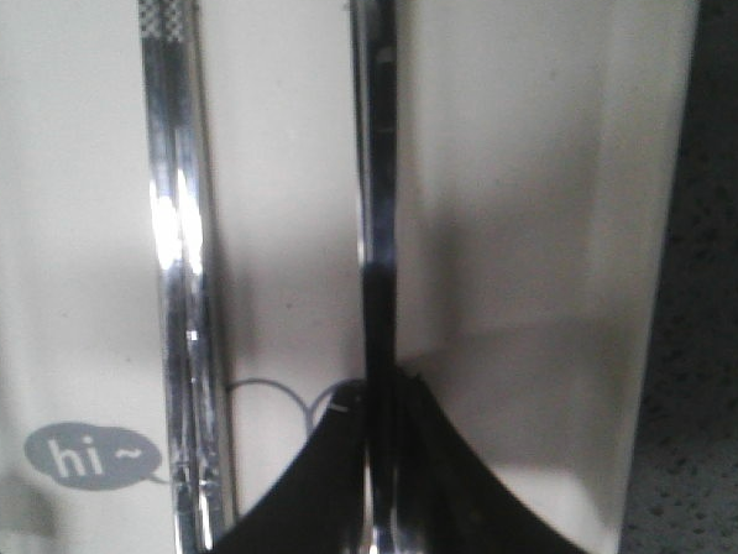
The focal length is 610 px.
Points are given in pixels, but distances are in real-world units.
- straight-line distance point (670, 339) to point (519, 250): 1.4 in
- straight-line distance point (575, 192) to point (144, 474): 4.4 in
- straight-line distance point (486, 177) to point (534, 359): 1.5 in
